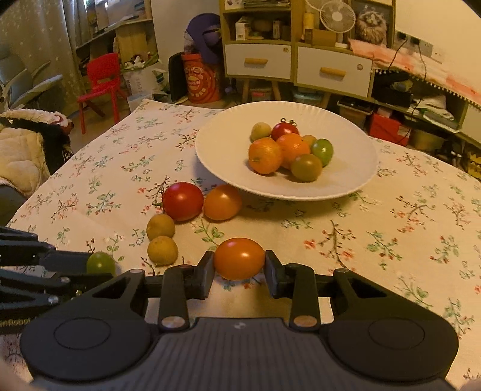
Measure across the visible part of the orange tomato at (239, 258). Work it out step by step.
Physical size ≈ 2.8 cm
Endpoints: (239, 237), (239, 280)
Size in pixels = 280 − 237 = 43 px
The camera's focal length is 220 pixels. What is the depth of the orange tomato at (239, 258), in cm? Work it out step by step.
Distance from the camera = focal length × physical size ÷ size in pixels = 220 × 2.8 ÷ 43 = 14.3 cm
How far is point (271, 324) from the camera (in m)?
0.053
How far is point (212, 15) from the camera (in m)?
0.947
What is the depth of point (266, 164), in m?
0.216
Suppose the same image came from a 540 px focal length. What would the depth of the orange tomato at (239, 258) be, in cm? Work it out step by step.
Distance from the camera = focal length × physical size ÷ size in pixels = 540 × 2.8 ÷ 43 = 35.2 cm
